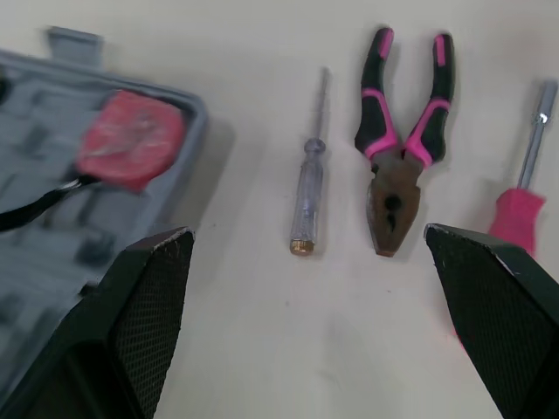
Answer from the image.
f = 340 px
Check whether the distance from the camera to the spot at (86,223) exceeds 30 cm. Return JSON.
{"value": false}

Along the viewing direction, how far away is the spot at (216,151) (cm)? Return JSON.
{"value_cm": 20.0}

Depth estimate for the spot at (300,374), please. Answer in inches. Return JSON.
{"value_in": 6.1}

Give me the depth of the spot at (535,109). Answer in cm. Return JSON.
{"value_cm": 19.8}

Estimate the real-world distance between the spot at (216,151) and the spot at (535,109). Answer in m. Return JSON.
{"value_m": 0.189}

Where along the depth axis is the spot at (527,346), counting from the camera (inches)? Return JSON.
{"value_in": 2.4}

